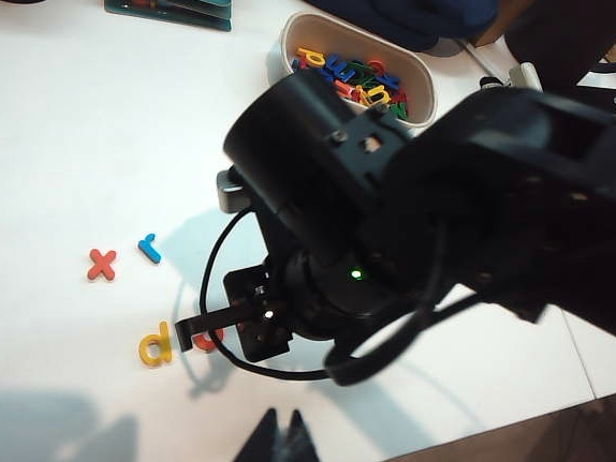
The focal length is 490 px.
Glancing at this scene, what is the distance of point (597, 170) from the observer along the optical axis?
0.136 m

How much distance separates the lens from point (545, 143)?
0.148 meters

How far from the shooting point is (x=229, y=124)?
1.649 ft

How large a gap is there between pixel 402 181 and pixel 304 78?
0.245ft

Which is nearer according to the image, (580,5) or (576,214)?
(576,214)

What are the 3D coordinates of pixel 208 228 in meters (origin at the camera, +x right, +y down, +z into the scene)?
(-0.090, -0.002, 0.447)

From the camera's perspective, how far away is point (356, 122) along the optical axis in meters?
0.202

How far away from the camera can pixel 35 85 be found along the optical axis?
446mm

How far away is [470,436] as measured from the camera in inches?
17.85

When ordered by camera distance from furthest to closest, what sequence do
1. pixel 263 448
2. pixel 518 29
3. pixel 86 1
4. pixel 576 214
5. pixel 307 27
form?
pixel 518 29 → pixel 307 27 → pixel 86 1 → pixel 576 214 → pixel 263 448

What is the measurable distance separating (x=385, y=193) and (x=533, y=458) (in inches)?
57.50

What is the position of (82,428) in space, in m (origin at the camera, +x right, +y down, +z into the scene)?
(-0.158, 0.138, 0.349)

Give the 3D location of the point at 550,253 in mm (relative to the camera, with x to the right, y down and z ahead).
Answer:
(67, 6, 134)

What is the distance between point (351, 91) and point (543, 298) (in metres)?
0.464

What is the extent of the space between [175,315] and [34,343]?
0.099 m

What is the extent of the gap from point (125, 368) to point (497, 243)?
12.58 inches

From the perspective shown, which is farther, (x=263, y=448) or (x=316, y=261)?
(x=316, y=261)

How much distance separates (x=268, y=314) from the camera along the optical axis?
0.295 meters

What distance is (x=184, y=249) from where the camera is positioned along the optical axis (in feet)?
1.411

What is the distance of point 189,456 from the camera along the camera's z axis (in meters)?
0.365

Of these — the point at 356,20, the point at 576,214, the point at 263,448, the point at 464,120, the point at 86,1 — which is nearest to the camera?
the point at 263,448

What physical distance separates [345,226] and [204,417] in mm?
249

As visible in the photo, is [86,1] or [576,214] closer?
[576,214]
